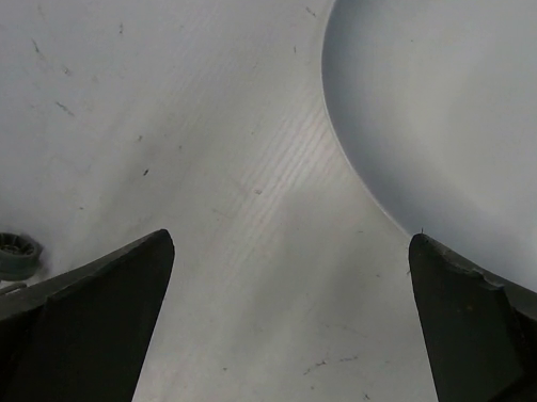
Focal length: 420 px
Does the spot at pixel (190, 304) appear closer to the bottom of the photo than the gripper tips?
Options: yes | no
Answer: yes
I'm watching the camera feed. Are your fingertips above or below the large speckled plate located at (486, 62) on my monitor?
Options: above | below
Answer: below
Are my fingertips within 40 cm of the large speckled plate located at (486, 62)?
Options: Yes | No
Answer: Yes
